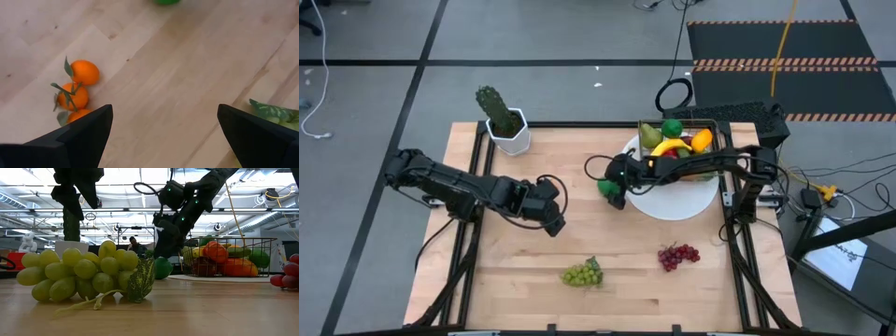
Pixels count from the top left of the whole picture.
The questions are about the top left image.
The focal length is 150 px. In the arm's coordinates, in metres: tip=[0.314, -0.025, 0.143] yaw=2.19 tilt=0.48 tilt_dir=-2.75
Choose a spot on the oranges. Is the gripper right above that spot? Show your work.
Oranges: pixel (78, 92)
Where the gripper would land: (146, 107)
Gap right in the image ~ -0.103 m
Gap up in the image ~ 0.022 m
Image right, in the arm's axes = (cos(yaw), sin(yaw)) = (cos(2.19), sin(2.19)) = (-0.580, 0.814)
Image up, in the arm's axes = (-sin(yaw), cos(yaw)) = (-0.814, -0.580)
Move = gap right * image right + gap up * image up = -0.103 * (-0.580, 0.814) + 0.022 * (-0.814, -0.580) = (0.042, -0.097) m
New position = tip + move = (0.314, -0.025) + (0.042, -0.097) = (0.356, -0.122) m
Length of the move = sqrt(0.042**2 + (-0.097)**2) = 0.106 m
Lined up (within 0.02 m)? 0.106 >= 0.02, so no
